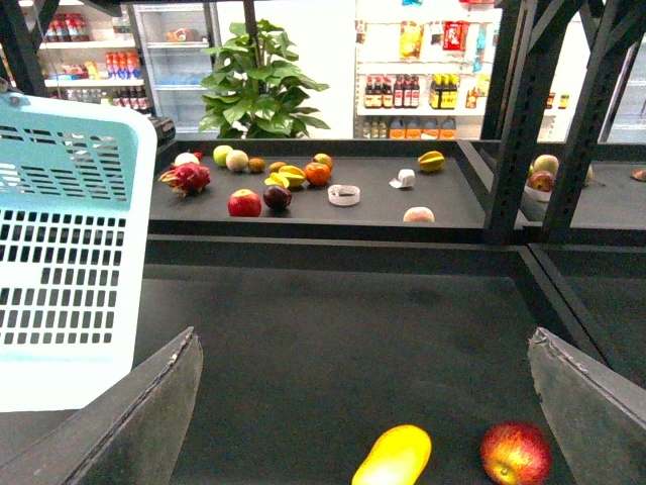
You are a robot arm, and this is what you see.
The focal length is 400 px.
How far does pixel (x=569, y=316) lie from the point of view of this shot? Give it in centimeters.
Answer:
Maybe 68.9 centimeters.
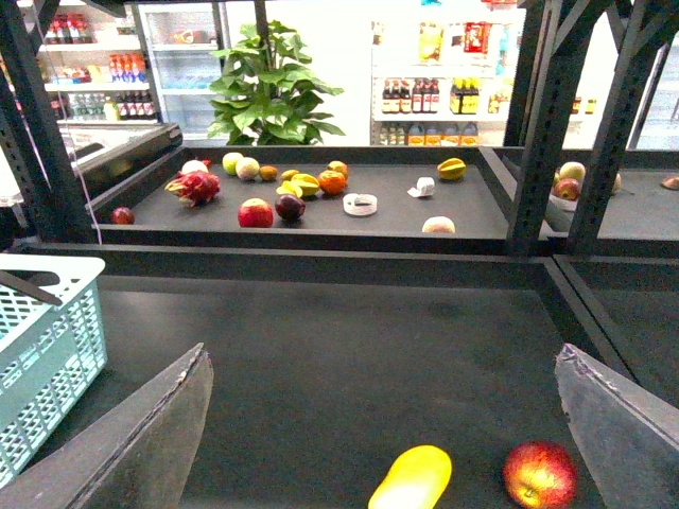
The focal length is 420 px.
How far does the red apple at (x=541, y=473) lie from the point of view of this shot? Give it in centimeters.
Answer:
Maybe 47.4 centimeters.
